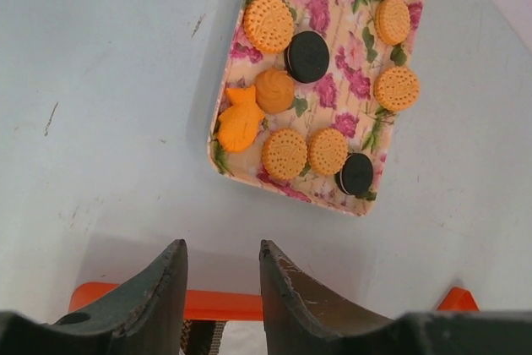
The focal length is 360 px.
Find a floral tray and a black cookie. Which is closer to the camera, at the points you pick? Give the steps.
Floral tray: at (335, 103), depth: about 37.3 cm
Black cookie: at (307, 51), depth: about 33.3 cm
Compare the depths: 33.3 < 37.3
Closer: black cookie
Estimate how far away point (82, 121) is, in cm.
26.7
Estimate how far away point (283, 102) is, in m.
0.329
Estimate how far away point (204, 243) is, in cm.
32.6
